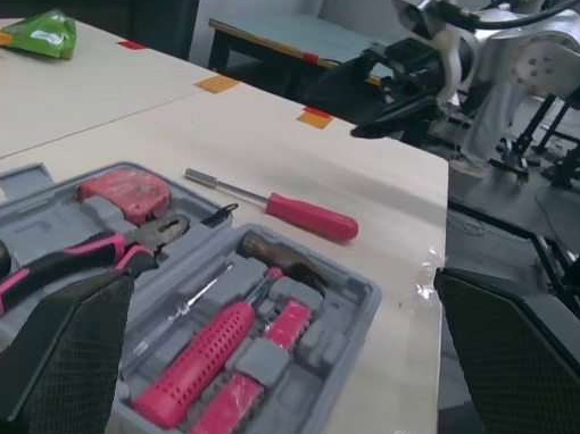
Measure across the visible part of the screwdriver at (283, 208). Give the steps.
True size ≈ 17.2 cm
Endpoints: (185, 174), (356, 233)
Size in the image = sqrt((356 - 185)^2 + (233 - 174)^2) = 181 px
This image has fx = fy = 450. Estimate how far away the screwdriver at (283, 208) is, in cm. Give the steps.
Distance = focal length * true size / size in the image = 450 * 17.2 / 181 = 42.8 cm
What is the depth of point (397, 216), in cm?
49.4
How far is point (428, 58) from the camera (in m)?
0.386
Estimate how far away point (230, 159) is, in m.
0.504
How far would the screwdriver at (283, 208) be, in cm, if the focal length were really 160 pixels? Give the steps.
Distance = focal length * true size / size in the image = 160 * 17.2 / 181 = 15.2 cm
